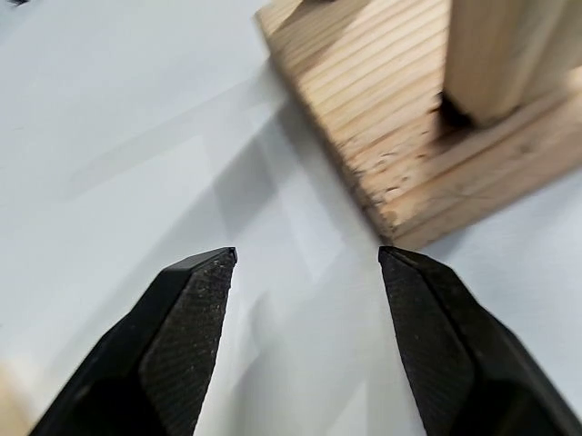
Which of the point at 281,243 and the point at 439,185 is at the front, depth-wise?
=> The point at 439,185.
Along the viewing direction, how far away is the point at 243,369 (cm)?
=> ~10.6 centimetres.
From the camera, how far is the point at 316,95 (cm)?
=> ~13.1 centimetres.
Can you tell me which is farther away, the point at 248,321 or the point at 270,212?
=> The point at 270,212.
